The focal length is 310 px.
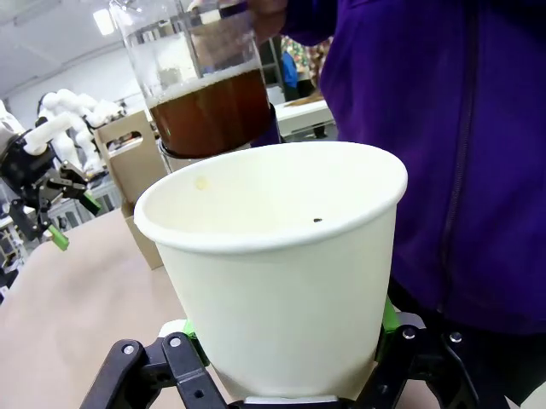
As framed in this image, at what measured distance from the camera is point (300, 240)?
2.39 inches

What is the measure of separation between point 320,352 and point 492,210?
158 millimetres

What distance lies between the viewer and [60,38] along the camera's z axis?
331.7 centimetres

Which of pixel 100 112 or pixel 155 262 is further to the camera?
pixel 100 112

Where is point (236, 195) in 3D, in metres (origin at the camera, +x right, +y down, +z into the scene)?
(-0.016, -0.007, 0.136)

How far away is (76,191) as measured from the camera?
0.424 meters

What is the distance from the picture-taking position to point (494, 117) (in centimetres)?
14.6

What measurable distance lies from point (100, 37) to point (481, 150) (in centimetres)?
591.8

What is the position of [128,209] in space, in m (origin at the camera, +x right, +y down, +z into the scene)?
(-0.230, -0.005, 0.459)

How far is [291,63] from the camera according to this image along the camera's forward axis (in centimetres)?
412.2

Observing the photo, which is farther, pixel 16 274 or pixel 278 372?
pixel 16 274

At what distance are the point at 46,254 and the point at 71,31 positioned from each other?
4.489 meters

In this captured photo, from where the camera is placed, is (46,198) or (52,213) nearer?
(46,198)

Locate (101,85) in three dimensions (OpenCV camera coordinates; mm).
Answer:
(-3403, -2512, 5156)

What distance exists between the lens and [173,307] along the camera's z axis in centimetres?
35.3

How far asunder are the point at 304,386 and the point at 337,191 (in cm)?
7.7

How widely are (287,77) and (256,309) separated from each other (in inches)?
182.10

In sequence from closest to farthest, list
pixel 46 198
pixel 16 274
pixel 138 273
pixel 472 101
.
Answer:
1. pixel 472 101
2. pixel 46 198
3. pixel 138 273
4. pixel 16 274

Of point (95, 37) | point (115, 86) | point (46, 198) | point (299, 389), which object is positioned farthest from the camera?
point (115, 86)

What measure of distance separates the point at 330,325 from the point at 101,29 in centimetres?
549.2

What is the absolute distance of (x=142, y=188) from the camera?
0.479 metres

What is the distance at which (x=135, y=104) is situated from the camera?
5.556 m

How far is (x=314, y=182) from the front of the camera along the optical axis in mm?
134
